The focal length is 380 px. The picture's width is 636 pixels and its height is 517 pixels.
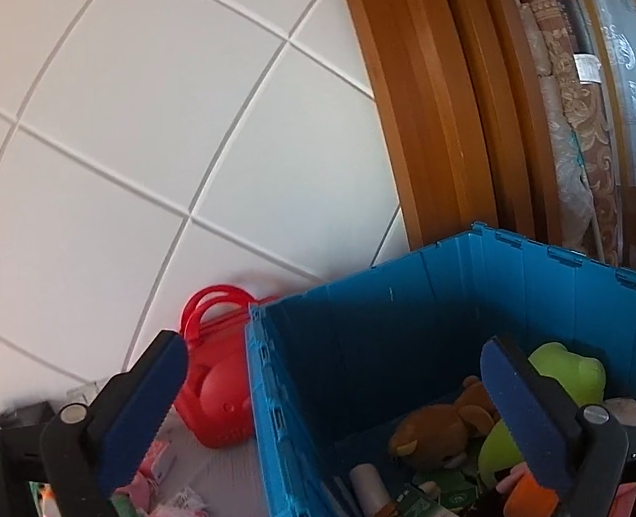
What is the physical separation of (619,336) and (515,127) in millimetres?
619

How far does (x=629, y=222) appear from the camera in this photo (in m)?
1.030

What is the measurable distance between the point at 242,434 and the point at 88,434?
0.664m

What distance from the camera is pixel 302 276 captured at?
0.804 meters

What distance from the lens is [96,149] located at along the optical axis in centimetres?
59.6

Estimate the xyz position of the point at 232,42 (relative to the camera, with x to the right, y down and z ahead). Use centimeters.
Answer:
(-17.7, -43.0, 64.7)

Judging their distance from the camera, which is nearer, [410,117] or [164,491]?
[164,491]

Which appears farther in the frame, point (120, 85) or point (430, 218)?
point (430, 218)

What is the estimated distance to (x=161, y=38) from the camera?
1.949 ft

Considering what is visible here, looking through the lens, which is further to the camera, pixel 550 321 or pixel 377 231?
pixel 377 231

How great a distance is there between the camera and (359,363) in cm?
59.4

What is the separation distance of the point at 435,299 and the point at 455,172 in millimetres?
318

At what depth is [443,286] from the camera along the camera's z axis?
1.974 ft

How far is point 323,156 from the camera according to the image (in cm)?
76.8

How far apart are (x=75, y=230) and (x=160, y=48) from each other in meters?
0.390

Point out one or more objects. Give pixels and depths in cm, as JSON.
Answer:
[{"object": "blue plastic crate", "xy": [394, 342], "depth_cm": 60.0}, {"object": "white tiled wall", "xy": [89, 92], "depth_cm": 56.5}]

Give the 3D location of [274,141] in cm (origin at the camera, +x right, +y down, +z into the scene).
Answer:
(-8.8, -23.4, 72.5)

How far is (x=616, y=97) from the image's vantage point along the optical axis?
2.919 ft
